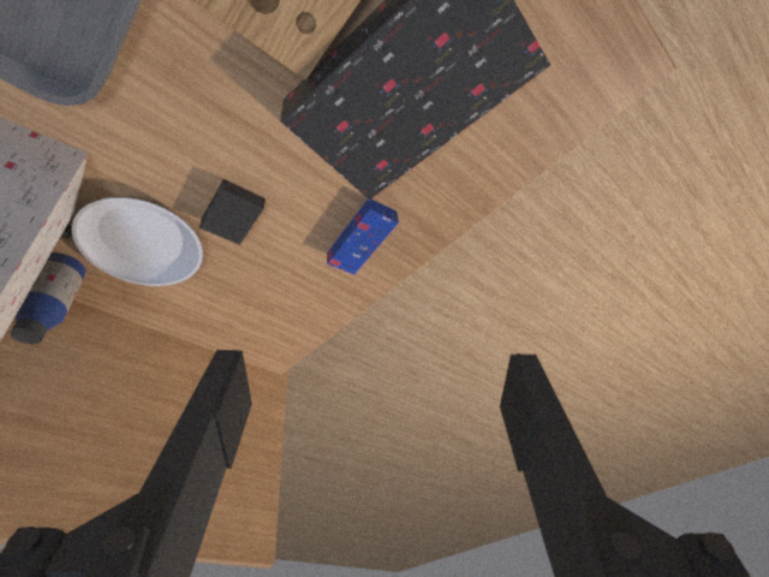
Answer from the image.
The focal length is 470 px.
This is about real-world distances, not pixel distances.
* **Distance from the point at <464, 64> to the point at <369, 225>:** 20.7 centimetres
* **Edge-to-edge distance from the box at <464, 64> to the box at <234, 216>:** 10.3 centimetres
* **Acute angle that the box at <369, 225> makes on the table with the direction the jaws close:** 58°
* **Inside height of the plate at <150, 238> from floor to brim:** 1.3 centimetres
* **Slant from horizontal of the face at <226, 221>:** 0°
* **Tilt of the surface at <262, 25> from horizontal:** 0°
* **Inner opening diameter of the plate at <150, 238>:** 13.0 centimetres
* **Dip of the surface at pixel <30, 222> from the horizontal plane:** 90°
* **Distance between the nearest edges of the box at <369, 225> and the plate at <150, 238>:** 14.8 centimetres
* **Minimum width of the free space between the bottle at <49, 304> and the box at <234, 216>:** 17.6 centimetres
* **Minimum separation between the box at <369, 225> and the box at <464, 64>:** 2.7 centimetres
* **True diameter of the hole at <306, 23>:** 1.6 centimetres
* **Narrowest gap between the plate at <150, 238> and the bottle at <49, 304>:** 2.9 centimetres
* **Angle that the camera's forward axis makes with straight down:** 49°
